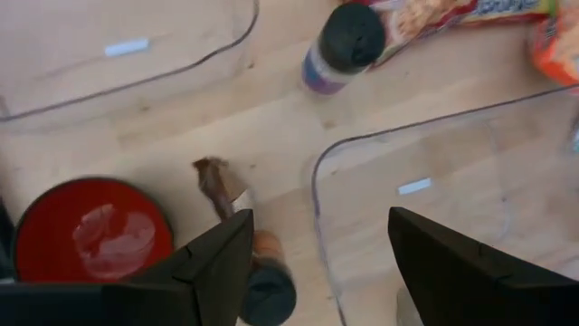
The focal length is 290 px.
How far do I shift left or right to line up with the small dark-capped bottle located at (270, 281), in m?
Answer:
Maybe 0.026 metres to the left.
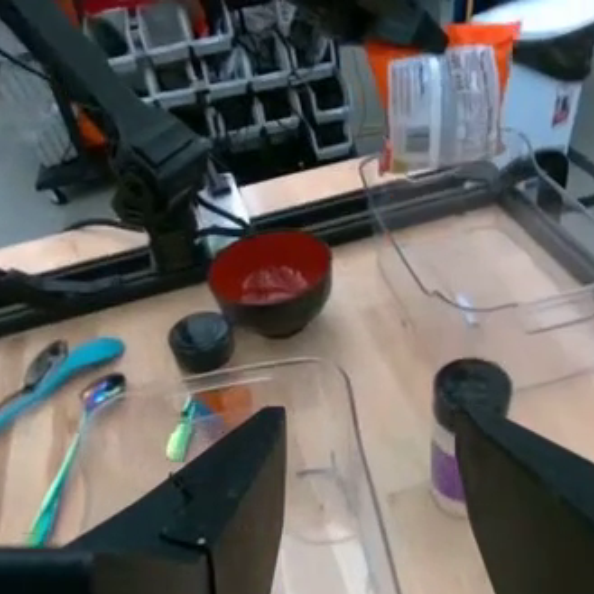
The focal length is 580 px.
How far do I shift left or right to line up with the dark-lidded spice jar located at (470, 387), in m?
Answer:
Maybe 0.079 metres to the right.
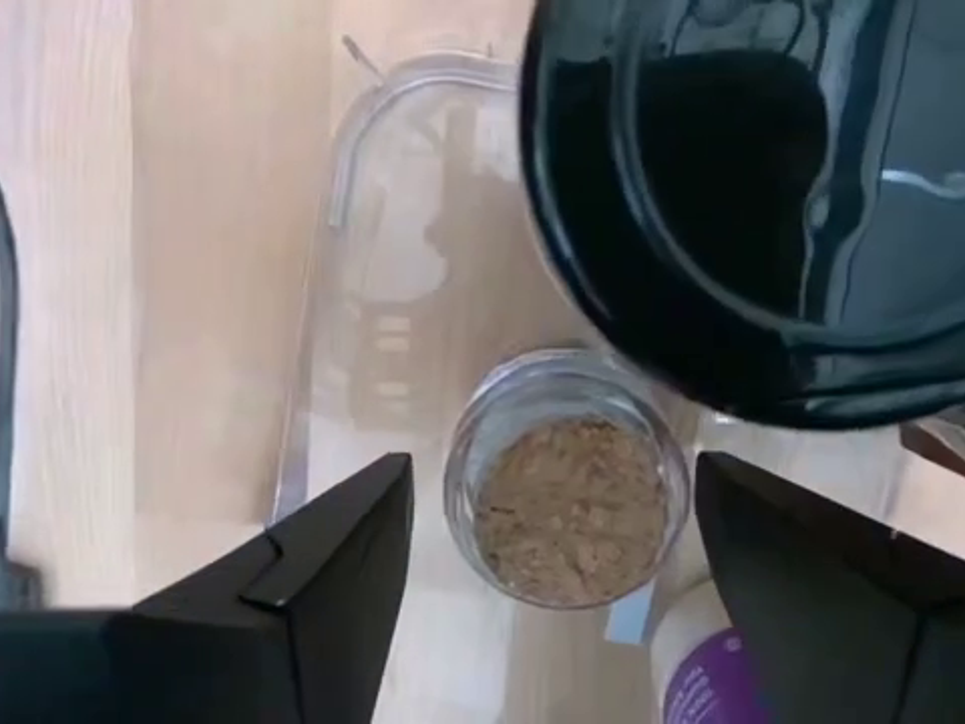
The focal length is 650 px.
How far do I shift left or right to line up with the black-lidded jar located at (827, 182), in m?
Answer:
Maybe 0.011 metres to the right.
